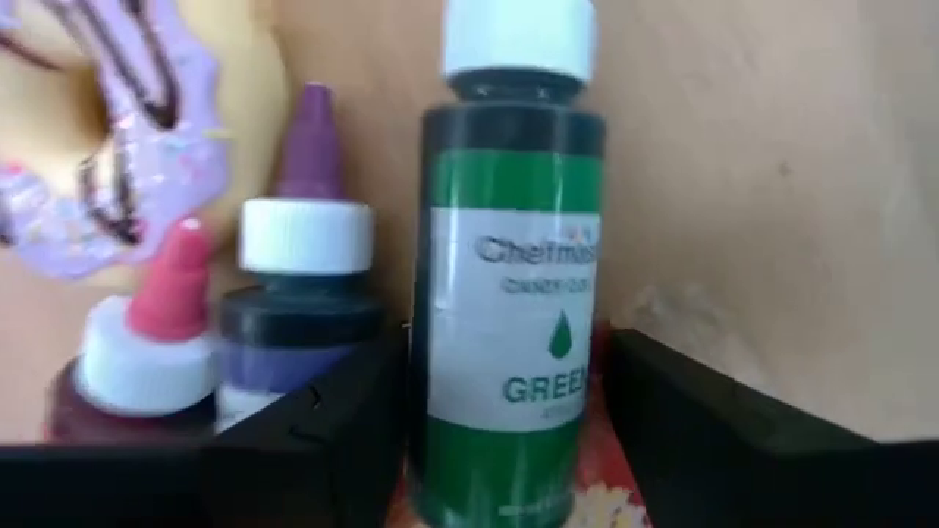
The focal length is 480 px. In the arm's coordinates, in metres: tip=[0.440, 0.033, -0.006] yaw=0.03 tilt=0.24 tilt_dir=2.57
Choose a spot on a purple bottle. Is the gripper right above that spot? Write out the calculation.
Purple bottle: at (288, 294)
Spot straight below the gripper: (512, 343)
Error right in the picture ≈ -0.042 m
Error up in the picture ≈ 0.015 m
Picture right, in the arm's axes = (cos(yaw), sin(yaw)) = (cos(0.03), sin(0.03)) = (1.000, 0.030)
Picture up, in the arm's axes = (-sin(yaw), cos(yaw)) = (-0.030, 1.000)
Move = error right * picture right + error up * picture up = -0.042 * (1.000, 0.030) + 0.015 * (-0.030, 1.000) = (-0.042, 0.014) m
Goal = tip + move = (0.440, 0.033) + (-0.042, 0.014) = (0.398, 0.047) m
Length of the move = sqrt((-0.042)^2 + 0.014^2) = 0.044 m
Lined up (within 0.02 m)? 0.044 >= 0.02, so no
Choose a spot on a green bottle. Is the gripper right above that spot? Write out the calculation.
Green bottle: at (511, 294)
Spot straight below the gripper: (512, 343)
Error right in the picture ≈ 0.002 m
Error up in the picture ≈ 0.020 m
Picture right, in the arm's axes = (cos(yaw), sin(yaw)) = (cos(0.03), sin(0.03)) = (1.000, 0.030)
Picture up, in the arm's axes = (-sin(yaw), cos(yaw)) = (-0.030, 1.000)
Move = error right * picture right + error up * picture up = 0.002 * (1.000, 0.030) + 0.020 * (-0.030, 1.000) = (0.001, 0.020) m
Goal = tip + move = (0.440, 0.033) + (0.001, 0.020) = (0.441, 0.053) m
Length of the move = sqrt(0.001^2 + 0.020^2) = 0.02002 m
Lined up (within 0.02 m)? 0.02002 >= 0.02, so no
